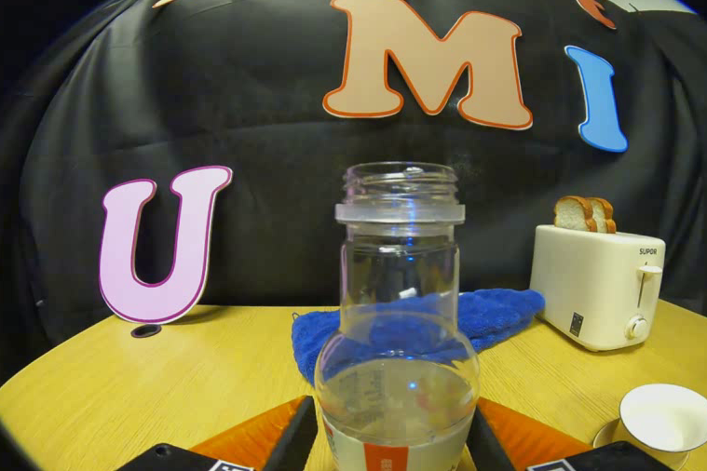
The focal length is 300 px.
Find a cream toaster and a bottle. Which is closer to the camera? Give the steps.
Cream toaster: at (596, 269), depth ≈ 28.0 cm
Bottle: at (397, 360), depth ≈ 9.3 cm
Depths: 9.3 < 28.0
Answer: bottle
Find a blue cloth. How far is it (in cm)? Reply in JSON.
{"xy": [496, 311], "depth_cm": 36.7}
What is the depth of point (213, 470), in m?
0.062
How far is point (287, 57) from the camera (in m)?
0.327
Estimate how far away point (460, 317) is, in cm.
35.5
